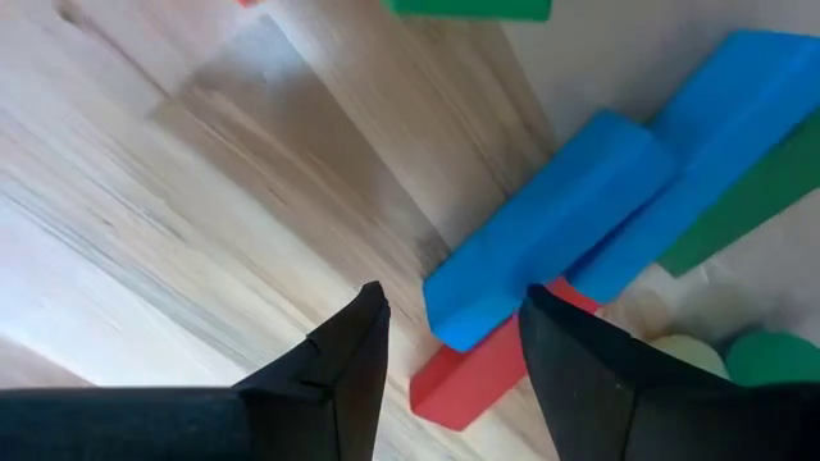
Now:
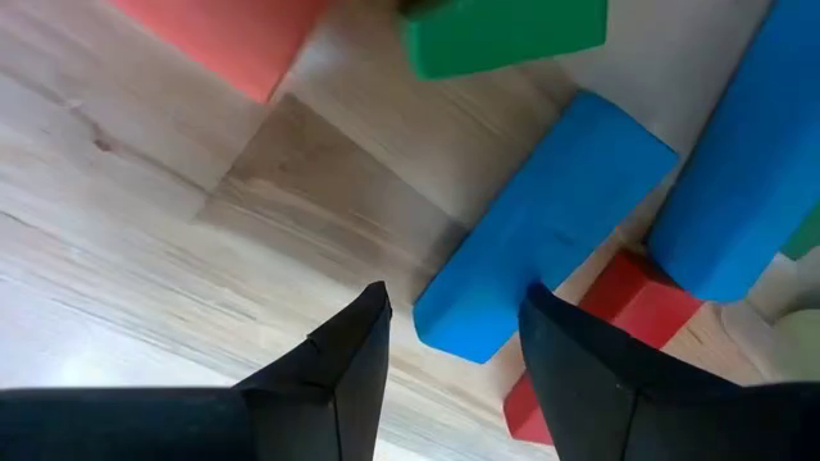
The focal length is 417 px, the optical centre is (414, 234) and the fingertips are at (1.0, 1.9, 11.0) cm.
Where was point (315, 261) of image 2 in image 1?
[259, 193]
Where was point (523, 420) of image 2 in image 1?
[425, 396]
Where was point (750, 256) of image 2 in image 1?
[631, 261]
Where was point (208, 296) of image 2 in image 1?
[139, 203]
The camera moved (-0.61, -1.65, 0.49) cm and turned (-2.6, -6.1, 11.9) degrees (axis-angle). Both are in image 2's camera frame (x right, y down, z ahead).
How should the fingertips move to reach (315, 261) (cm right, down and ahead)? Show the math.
Same point in image 1: (259, 193)
Lens distortion: small
Corrected for the turn = (259, 193) rotated by (2.6, 6.1, -11.9) degrees = (300, 203)
Shift in y = 203 - 261 = -58 px
Pixels from centre = 203 - 234 = -31 px
Depth = (focal length * move down - pixels from centre * move ahead) / shift = (417 * (-1.65) - (-31) * 0.49) / (-58) = (-688.05 - (-15.19)) / (-58) = -672.86 / (-58) = 11.6 cm
Right of the camera = (x - centre x) * depth / focal length = (315 - 414) * 11.6 / 417 = -2.8 cm
Down from the camera = (y - centre y) * depth / focal length = (261 - 234) * 11.6 / 417 = 0.8 cm
Offset = (right, down, depth) - fingertips = (-2.8, 0.8, 11.6) - (1.0, 1.9, 11.0) = (-3.8, -1.1, 0.6) cm
Is that point where the fingertips would close? maybe
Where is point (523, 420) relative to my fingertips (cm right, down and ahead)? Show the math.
Same point in image 1: (425, 396)
Lens distortion: small
Corrected for the turn = (425, 396) rotated by (2.6, 6.1, -11.9) degrees = (500, 366)
Shift in y = 366 - 420 = -54 px
Pixels from centre = 366 - 234 = 132 px
Depth = (focal length * move down - pixels from centre * move ahead) / shift = (417 * (-1.65) - 132 * 0.49) / (-54) = (-688.05 - 64.68) / (-54) = -752.73 / (-54) = 13.9 cm
Right of the camera = (x - centre x) * depth / focal length = (523 - 414) * 13.9 / 417 = 3.6 cm
Down from the camera = (y - centre y) * depth / focal length = (420 - 234) * 13.9 / 417 = 6.2 cm
Offset = (right, down, depth) - fingertips = (3.6, 6.2, 13.9) - (1.0, 1.9, 11.0) = (2.6, 4.3, 2.9) cm
Is that point where the fingertips would close? no
